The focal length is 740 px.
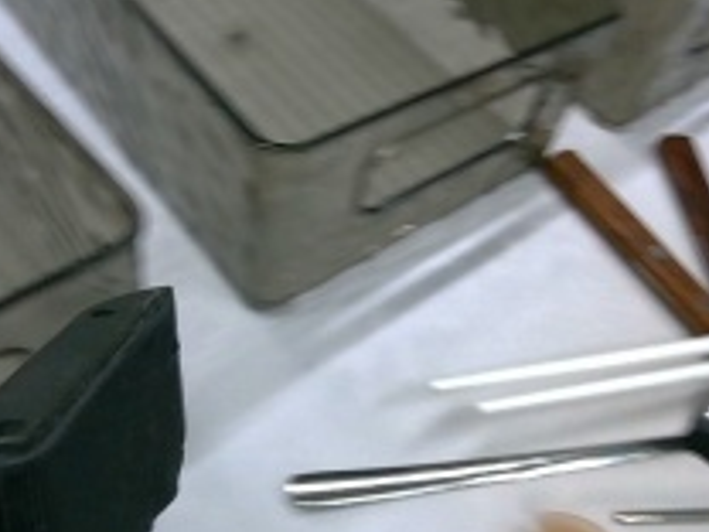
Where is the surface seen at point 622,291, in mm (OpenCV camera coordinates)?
(103, 10, 279)

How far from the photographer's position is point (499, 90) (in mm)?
238

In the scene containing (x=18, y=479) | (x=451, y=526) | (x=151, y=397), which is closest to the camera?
(x=18, y=479)

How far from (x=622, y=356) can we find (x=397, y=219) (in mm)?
91

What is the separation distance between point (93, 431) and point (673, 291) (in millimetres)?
243

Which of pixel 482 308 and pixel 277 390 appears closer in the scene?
pixel 277 390

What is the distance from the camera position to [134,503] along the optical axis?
8.4 cm

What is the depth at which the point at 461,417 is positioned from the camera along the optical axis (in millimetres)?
236

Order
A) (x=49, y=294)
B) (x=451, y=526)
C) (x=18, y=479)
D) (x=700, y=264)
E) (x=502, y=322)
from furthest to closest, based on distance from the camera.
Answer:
(x=700, y=264), (x=502, y=322), (x=451, y=526), (x=49, y=294), (x=18, y=479)

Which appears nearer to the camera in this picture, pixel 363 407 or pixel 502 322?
pixel 363 407

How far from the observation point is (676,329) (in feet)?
0.889

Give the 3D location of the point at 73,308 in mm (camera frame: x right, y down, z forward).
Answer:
(-63, 10, 169)

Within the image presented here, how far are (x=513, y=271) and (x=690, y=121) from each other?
147 millimetres

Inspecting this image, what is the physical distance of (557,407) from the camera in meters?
0.243

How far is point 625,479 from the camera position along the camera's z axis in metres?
0.230

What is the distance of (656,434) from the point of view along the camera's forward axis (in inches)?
9.54

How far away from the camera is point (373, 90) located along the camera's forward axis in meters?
0.327

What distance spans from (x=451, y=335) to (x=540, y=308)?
3.7 centimetres

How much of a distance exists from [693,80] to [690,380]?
171mm

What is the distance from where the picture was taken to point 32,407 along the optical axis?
69 mm

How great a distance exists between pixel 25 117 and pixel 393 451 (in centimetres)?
14.0

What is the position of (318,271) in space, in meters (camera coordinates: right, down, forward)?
(-0.012, 0.002, 0.249)

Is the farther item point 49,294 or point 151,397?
point 49,294
